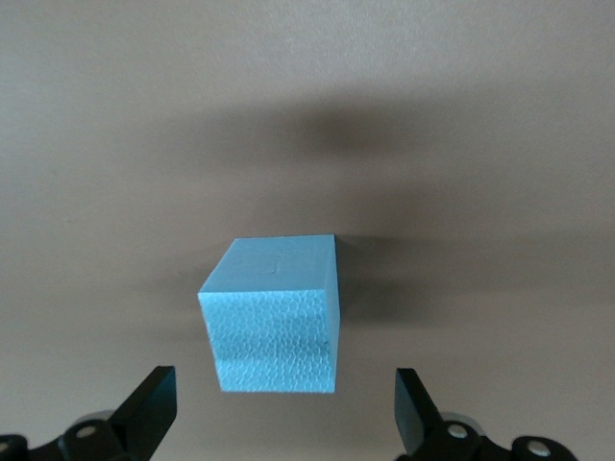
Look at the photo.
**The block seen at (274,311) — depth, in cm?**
17.0 centimetres

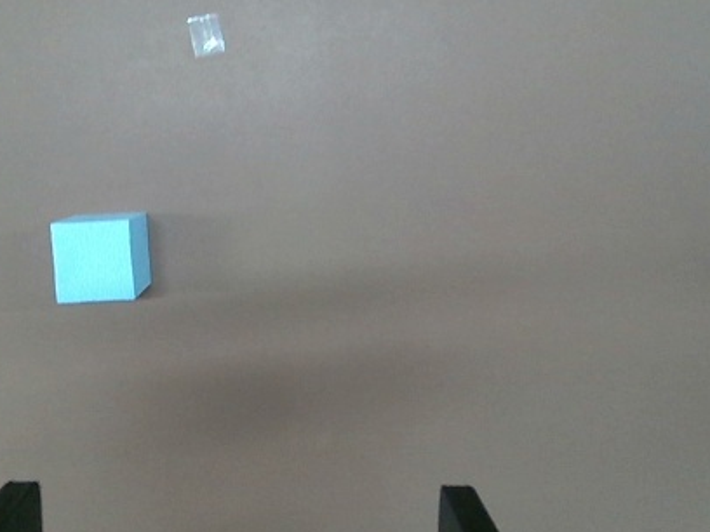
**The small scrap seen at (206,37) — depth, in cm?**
51.6 centimetres

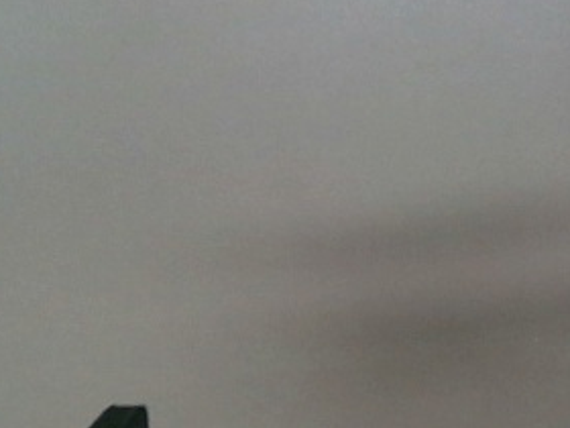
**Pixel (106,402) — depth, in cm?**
66.1 centimetres

